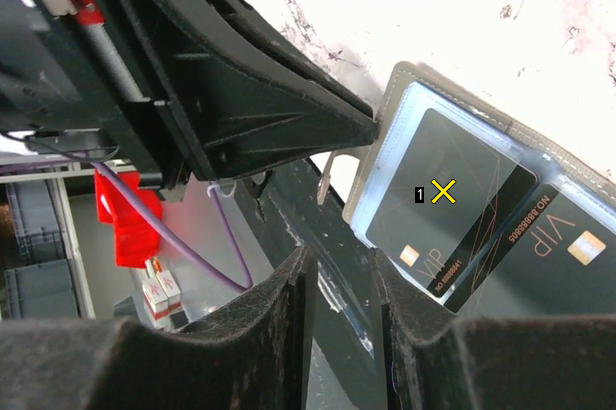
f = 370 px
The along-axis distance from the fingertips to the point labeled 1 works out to 3 cm.
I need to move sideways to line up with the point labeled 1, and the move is 5 cm right.
